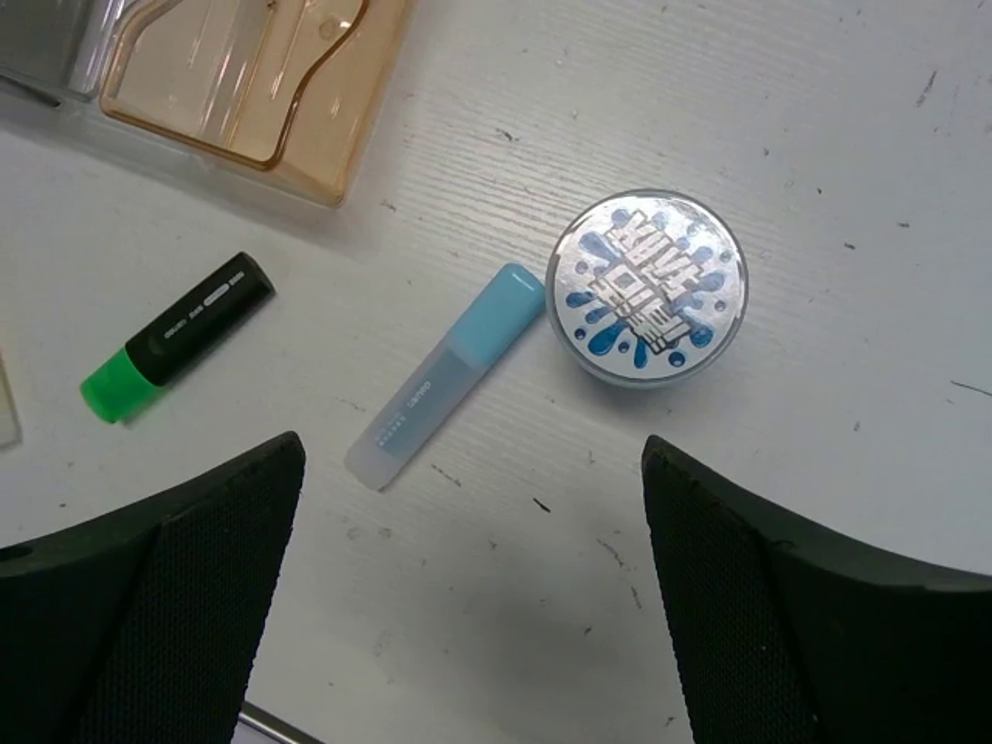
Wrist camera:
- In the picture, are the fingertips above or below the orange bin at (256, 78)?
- Below.
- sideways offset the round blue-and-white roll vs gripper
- Right 55 mm.
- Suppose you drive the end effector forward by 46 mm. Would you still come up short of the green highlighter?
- Yes.
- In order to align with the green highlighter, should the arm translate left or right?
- Left.
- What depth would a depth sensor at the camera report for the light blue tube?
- About 259 mm.
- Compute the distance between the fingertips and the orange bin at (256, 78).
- About 240 mm.
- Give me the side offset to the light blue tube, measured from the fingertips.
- Left 15 mm.
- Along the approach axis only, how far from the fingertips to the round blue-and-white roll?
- About 63 mm.
